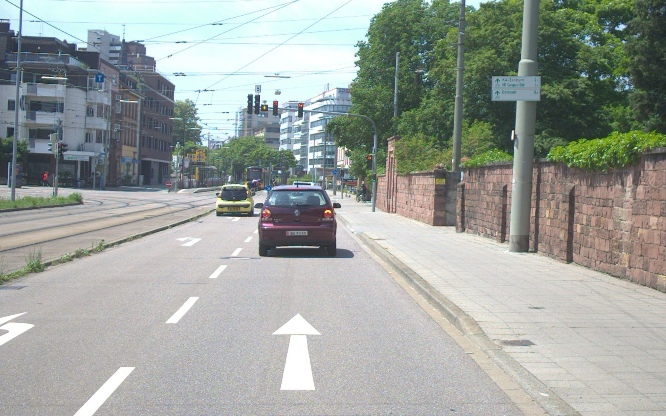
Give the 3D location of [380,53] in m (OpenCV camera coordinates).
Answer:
(3.18, -9.69, 76.97)

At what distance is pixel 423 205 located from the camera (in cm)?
4942

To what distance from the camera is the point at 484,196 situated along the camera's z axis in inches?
1359

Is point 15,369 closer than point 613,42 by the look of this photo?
Yes

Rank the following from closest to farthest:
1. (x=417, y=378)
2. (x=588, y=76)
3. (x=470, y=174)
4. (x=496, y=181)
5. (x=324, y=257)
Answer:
(x=417, y=378) < (x=324, y=257) < (x=496, y=181) < (x=470, y=174) < (x=588, y=76)

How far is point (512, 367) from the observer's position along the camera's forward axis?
973 centimetres

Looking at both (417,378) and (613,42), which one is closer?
(417,378)

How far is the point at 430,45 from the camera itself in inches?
2970

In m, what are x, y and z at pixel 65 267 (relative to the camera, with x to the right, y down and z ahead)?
(-4.50, 1.07, 20.14)

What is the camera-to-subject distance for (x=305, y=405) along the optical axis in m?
8.13

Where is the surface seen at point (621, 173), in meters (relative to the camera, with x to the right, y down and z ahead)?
(4.65, -0.48, 19.04)

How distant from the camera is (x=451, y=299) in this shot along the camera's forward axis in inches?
575

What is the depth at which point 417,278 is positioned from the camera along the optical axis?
59.8 ft

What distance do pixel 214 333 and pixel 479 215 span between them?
24230 mm

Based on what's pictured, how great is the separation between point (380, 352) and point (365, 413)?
2.82m

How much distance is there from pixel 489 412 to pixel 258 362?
2.51 m

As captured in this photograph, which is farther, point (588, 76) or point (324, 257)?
point (588, 76)

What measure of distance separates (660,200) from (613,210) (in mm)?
2736

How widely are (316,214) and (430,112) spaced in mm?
43898

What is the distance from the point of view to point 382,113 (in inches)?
2981

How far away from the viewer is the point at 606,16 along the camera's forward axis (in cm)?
6794

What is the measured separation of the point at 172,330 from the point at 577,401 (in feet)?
16.3

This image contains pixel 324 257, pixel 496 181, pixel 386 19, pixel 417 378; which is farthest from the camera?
pixel 386 19
